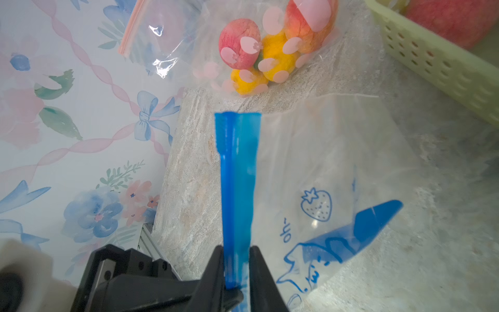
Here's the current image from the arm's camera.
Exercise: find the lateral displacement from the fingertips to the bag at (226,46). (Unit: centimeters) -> Left: 1.9 centimeters.
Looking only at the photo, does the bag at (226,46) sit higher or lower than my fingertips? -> Higher.
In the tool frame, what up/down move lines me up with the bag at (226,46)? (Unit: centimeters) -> Up: 10.6 centimeters.
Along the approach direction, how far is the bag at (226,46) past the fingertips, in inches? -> 8.2 inches.
